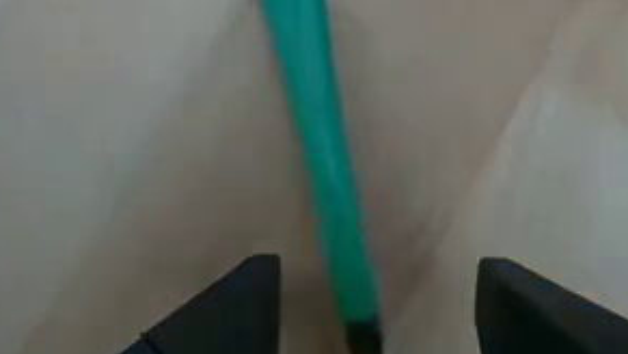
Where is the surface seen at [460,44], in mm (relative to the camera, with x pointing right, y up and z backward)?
(23, 21, -112)

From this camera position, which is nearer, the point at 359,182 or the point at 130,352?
the point at 130,352

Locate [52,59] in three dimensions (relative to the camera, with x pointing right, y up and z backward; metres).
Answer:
(-0.040, 0.018, -0.105)

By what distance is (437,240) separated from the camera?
111 mm

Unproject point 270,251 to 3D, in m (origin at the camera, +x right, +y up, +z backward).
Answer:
(-0.007, -0.011, -0.108)

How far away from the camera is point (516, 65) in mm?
113

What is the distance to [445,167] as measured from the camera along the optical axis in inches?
4.38

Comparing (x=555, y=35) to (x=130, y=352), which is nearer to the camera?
(x=130, y=352)

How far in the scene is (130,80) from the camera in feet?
0.35

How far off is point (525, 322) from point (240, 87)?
2.12 inches

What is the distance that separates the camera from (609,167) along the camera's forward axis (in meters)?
0.11

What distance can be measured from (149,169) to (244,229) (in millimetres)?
17

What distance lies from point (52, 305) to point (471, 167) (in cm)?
6.8

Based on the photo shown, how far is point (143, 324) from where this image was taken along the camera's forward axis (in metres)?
0.11

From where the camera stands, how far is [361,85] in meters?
0.11

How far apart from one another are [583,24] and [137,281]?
82 millimetres

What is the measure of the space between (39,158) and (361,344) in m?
0.06

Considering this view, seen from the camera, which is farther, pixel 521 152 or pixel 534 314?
pixel 521 152

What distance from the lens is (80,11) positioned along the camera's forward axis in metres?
0.11

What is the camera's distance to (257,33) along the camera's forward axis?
109 mm
